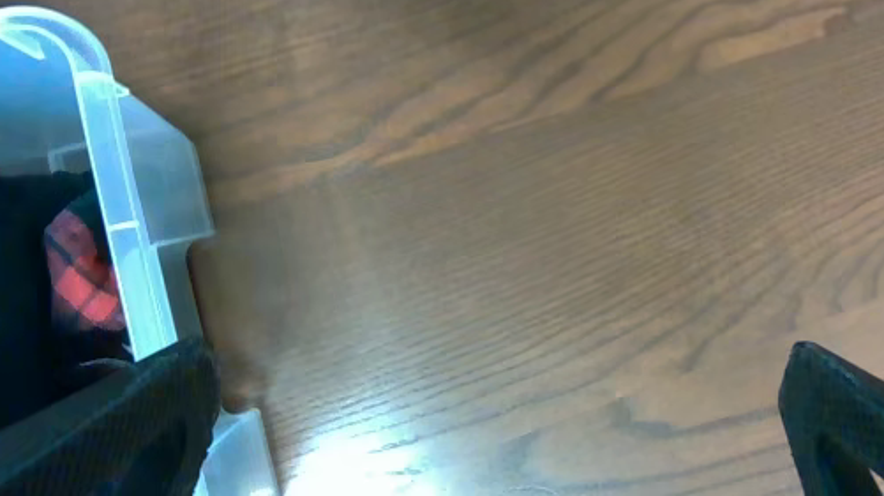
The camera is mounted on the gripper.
Prompt: Relative to my fingertips, how far to the side is the container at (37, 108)? [inches]
Response: left 8.7

Prompt: fingertips to the container, forward component along the approach axis only? [inches] Digits only.
Response: 7.4

